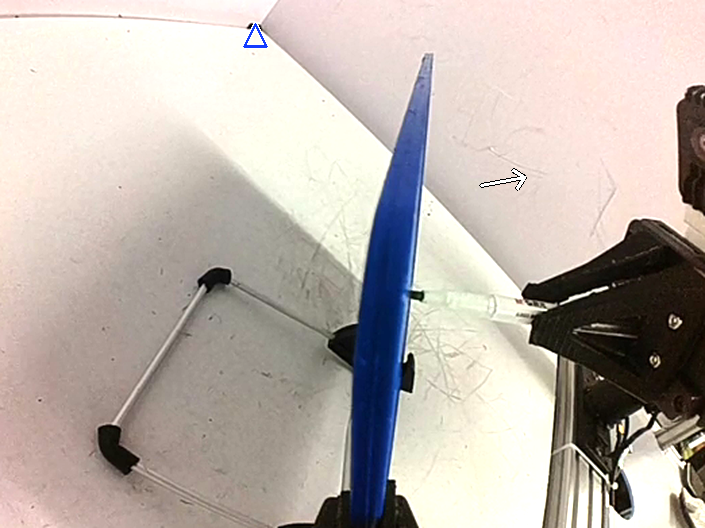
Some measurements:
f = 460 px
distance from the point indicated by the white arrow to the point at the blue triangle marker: 19.1 inches
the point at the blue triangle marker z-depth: 26.9 inches
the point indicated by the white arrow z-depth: 25.6 inches
